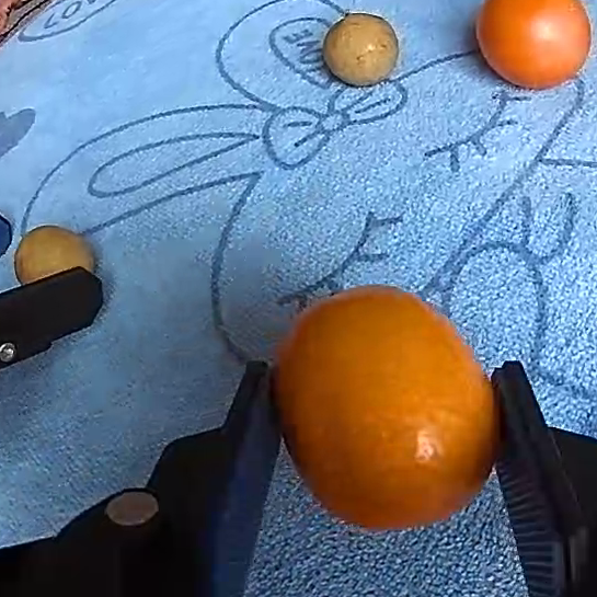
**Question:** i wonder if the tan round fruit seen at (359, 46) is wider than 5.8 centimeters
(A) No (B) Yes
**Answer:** (A) No

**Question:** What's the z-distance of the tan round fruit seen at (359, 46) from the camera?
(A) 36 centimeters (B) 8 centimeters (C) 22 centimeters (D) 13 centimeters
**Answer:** (C) 22 centimeters

